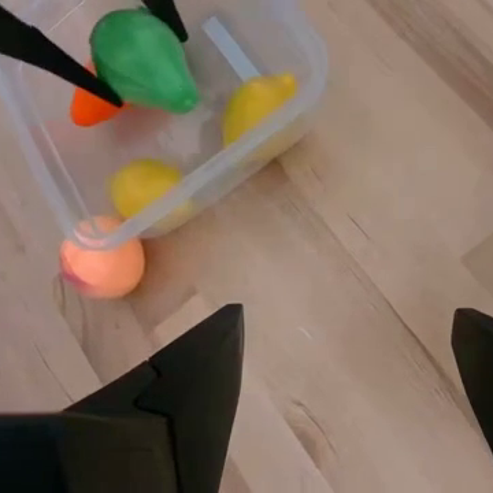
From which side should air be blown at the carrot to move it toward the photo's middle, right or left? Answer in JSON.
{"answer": "left"}
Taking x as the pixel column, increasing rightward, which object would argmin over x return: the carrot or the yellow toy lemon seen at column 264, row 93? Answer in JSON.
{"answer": "the carrot"}
